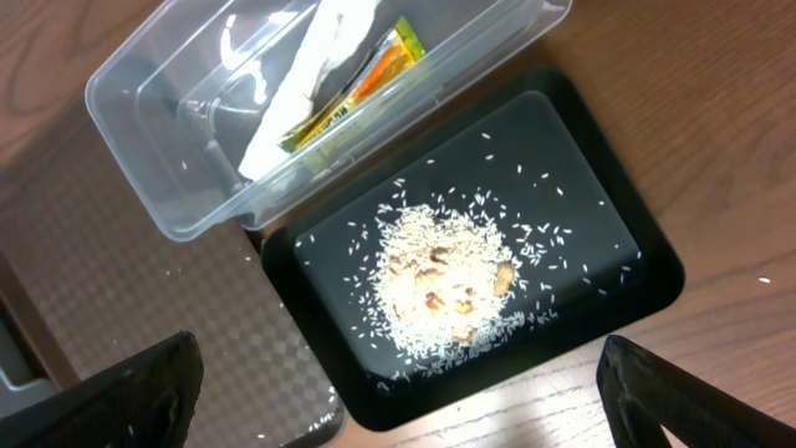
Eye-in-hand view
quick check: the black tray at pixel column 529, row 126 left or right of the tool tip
Right.
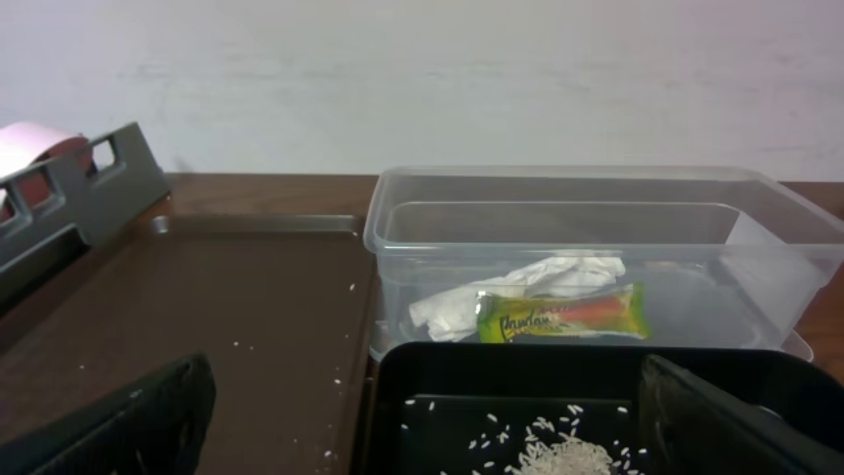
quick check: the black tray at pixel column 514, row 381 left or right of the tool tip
Right.
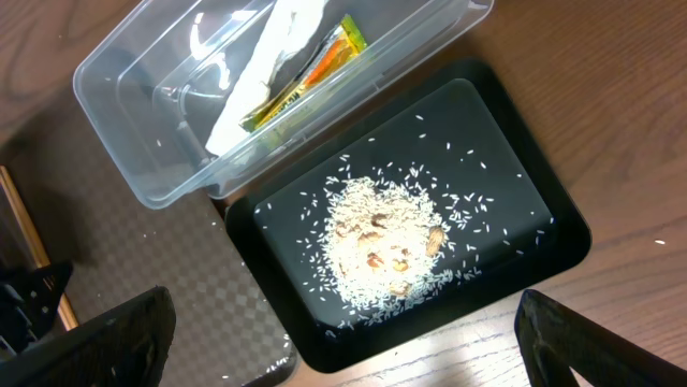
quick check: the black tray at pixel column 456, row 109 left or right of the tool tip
Right.
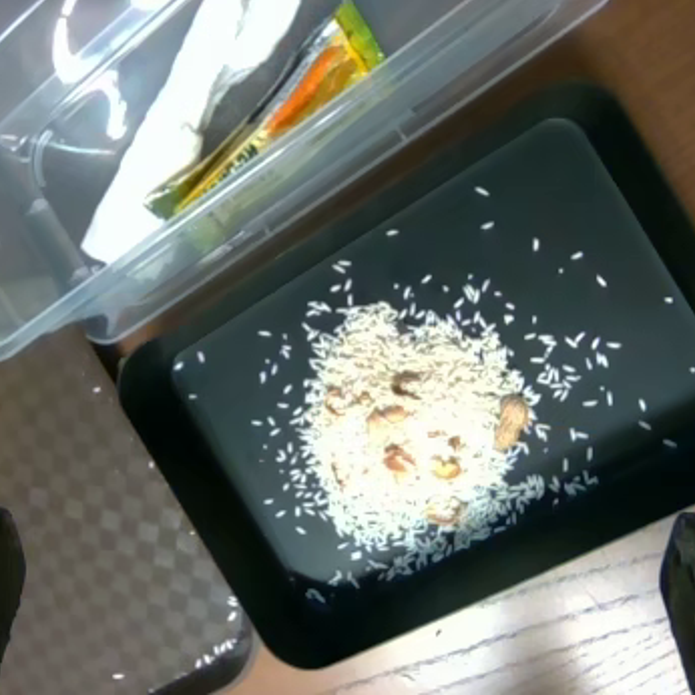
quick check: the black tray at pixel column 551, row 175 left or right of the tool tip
Right.
